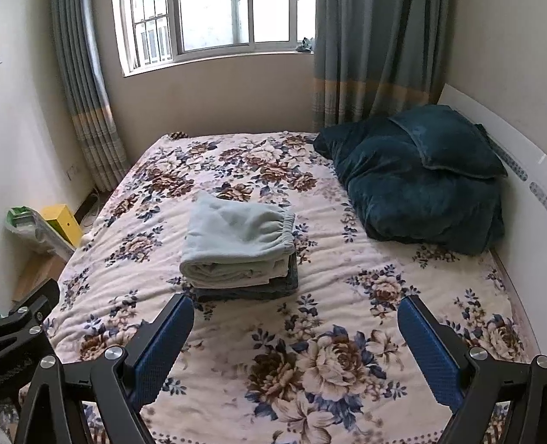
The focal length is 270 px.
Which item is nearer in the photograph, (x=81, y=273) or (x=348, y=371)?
(x=348, y=371)

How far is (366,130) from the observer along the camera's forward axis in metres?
1.259

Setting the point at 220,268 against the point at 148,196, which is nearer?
the point at 220,268

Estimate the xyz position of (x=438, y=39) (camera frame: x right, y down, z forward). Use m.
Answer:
(1.074, -1.243, 1.182)

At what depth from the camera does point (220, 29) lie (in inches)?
59.52

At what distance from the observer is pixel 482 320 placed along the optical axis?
65.8cm

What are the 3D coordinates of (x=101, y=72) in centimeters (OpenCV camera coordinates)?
(-145.1, -120.4, 154.4)

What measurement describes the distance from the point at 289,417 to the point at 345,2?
6.419 feet

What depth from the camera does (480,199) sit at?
2.623ft

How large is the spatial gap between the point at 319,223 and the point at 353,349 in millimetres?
535

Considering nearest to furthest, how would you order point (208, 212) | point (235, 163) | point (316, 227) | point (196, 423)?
point (196, 423)
point (208, 212)
point (316, 227)
point (235, 163)

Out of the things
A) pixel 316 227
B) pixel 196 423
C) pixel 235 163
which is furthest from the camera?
pixel 235 163

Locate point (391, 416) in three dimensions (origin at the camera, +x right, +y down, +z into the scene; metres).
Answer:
(0.296, 0.520, 0.499)

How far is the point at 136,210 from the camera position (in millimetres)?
1191

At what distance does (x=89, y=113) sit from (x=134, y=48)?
2.117 ft

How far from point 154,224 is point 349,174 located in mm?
912

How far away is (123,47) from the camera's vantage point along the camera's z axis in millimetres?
1489

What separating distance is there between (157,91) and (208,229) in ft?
5.269

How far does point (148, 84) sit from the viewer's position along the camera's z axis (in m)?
1.673

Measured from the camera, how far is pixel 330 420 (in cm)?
52.3

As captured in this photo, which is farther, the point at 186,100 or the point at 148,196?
the point at 186,100

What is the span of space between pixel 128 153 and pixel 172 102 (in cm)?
70.6

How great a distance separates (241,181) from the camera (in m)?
1.289
